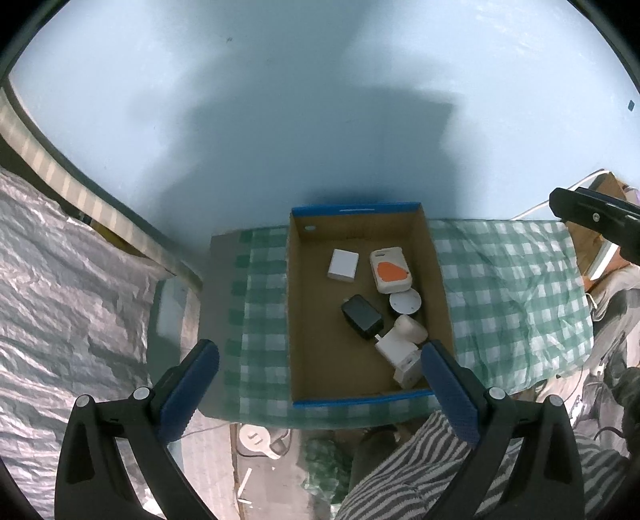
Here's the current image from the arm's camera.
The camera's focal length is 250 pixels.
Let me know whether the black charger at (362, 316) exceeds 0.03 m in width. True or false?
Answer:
true
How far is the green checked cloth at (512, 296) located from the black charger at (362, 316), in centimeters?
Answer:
35.7 cm
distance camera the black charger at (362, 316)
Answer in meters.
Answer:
0.384 m
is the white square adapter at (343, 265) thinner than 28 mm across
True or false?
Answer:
false
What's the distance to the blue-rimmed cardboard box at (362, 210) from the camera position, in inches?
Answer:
16.4 in
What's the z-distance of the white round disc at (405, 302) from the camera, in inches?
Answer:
15.9 in
